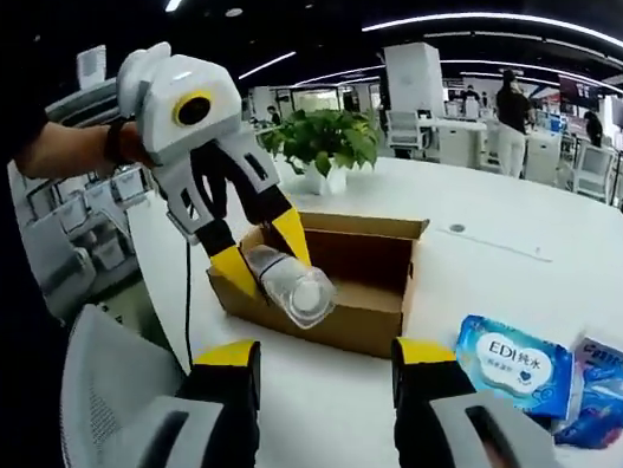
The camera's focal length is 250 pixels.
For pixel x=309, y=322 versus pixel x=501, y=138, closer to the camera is pixel x=309, y=322.
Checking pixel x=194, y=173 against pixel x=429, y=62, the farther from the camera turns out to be pixel x=429, y=62.
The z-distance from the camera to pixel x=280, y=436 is 203 millimetres.
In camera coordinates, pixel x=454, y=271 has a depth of 396 millimetres.
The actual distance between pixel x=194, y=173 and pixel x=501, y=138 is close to 2867 millimetres.
